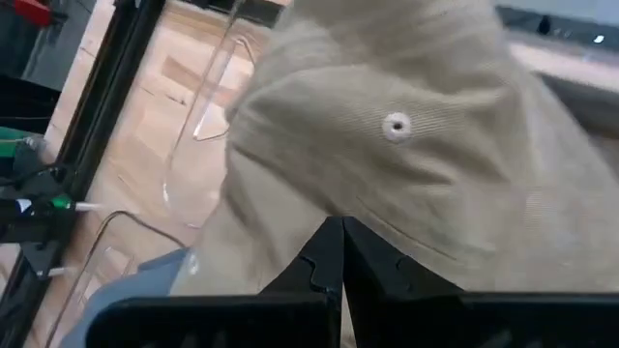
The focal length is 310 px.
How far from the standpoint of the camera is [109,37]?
1.393 ft

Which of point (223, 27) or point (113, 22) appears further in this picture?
point (113, 22)

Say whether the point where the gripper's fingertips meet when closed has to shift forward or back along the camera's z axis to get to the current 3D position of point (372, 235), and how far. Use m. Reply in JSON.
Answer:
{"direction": "back", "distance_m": 0.021}

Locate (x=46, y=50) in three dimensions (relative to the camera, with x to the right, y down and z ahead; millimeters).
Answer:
(-2116, -985, 2465)

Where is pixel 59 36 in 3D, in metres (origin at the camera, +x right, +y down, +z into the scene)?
(-1.954, -1.067, 2.389)

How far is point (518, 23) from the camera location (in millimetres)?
202

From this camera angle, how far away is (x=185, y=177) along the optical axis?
1.149 ft

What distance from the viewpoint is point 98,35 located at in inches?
17.99

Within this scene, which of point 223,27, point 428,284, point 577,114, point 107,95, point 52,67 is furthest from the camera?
point 52,67

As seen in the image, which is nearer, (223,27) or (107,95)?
(223,27)

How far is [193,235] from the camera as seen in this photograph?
33.1 cm

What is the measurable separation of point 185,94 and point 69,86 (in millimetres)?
273

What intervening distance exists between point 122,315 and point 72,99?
22.80 inches

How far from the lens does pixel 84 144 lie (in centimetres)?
42.5

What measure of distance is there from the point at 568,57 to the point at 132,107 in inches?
17.86

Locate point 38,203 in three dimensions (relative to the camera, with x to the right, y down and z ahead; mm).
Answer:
(-377, 40, 425)

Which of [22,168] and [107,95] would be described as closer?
[107,95]

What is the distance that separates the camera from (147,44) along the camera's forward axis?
414 mm

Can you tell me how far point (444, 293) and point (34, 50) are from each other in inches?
142.64

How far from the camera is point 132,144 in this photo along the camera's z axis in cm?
40.5

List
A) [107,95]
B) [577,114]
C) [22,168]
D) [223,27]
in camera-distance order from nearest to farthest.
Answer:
[577,114], [223,27], [107,95], [22,168]

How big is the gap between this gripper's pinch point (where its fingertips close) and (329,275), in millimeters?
45

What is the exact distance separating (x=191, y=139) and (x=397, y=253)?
1.065 ft

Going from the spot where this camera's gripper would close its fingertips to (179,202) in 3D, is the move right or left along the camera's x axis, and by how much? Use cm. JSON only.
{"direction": "left", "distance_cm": 16.0}

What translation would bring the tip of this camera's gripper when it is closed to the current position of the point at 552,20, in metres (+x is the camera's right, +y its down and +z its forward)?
(0.139, -0.115, 0.084)

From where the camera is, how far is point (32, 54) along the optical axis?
8.503ft

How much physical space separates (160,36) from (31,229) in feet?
1.050
